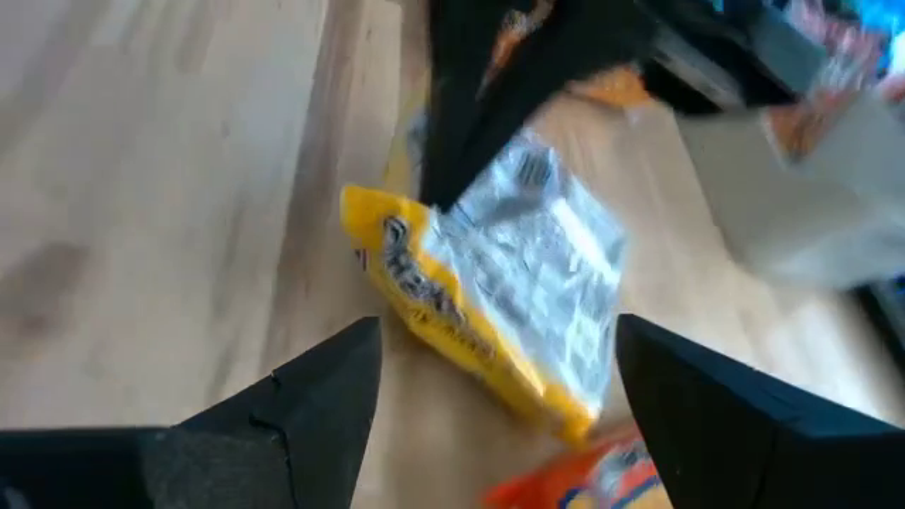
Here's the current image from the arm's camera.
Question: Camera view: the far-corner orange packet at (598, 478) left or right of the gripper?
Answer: Right

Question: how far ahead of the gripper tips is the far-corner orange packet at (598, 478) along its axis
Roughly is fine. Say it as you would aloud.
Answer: Two centimetres

